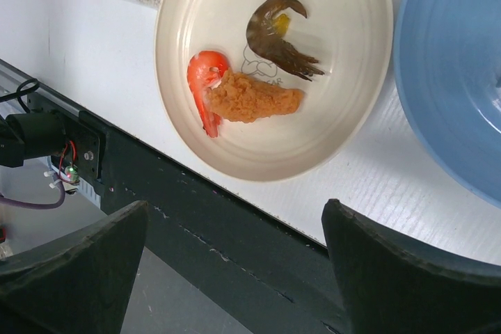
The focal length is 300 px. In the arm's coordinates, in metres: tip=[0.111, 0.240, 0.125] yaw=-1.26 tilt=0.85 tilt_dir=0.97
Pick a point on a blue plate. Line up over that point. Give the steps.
Blue plate: pixel (462, 38)
Going straight down, the gripper lands at: (303, 171)
Gap right in the image ≈ 0.083 m
Gap up in the image ≈ 0.085 m
Image right, in the arm's axes = (cos(yaw), sin(yaw)) = (cos(-1.26), sin(-1.26)) = (0.306, -0.952)
Image up, in the arm's axes = (-sin(yaw), cos(yaw)) = (0.952, 0.306)
Move = gap right · image right + gap up · image up = 0.083 · (0.306, -0.952) + 0.085 · (0.952, 0.306) = (0.106, -0.053) m
New position = tip + move = (0.111, 0.240) + (0.106, -0.053) = (0.217, 0.187) m
Distance to move = √(0.106² + (-0.053)²) = 0.119 m
Lined up already (within 0.02 m)? 0.119 ≥ 0.02, so no
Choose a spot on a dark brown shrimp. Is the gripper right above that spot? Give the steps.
Dark brown shrimp: pixel (267, 44)
Going straight down, the gripper lands at: (303, 171)
Gap right in the image ≈ -0.039 m
Gap up in the image ≈ 0.091 m
Image right, in the arm's axes = (cos(yaw), sin(yaw)) = (cos(-1.26), sin(-1.26)) = (0.306, -0.952)
Image up, in the arm's axes = (-sin(yaw), cos(yaw)) = (0.952, 0.306)
Move = gap right · image right + gap up · image up = -0.039 · (0.306, -0.952) + 0.091 · (0.952, 0.306) = (0.075, 0.065) m
New position = tip + move = (0.111, 0.240) + (0.075, 0.065) = (0.186, 0.305) m
Distance to move = √(0.075² + 0.065²) = 0.099 m
Lined up (within 0.02 m)? 0.099 ≥ 0.02, so no
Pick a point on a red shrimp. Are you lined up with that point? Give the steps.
Red shrimp: pixel (208, 66)
Going straight down, the gripper lands at: (303, 171)
Gap right in the image ≈ -0.097 m
Gap up in the image ≈ 0.078 m
Image right, in the arm's axes = (cos(yaw), sin(yaw)) = (cos(-1.26), sin(-1.26)) = (0.306, -0.952)
Image up, in the arm's axes = (-sin(yaw), cos(yaw)) = (0.952, 0.306)
Move = gap right · image right + gap up · image up = -0.097 · (0.306, -0.952) + 0.078 · (0.952, 0.306) = (0.045, 0.116) m
New position = tip + move = (0.111, 0.240) + (0.045, 0.116) = (0.156, 0.356) m
Distance to move = √(0.045² + 0.116²) = 0.124 m
Lined up (within 0.02 m)? 0.124 ≥ 0.02, so no
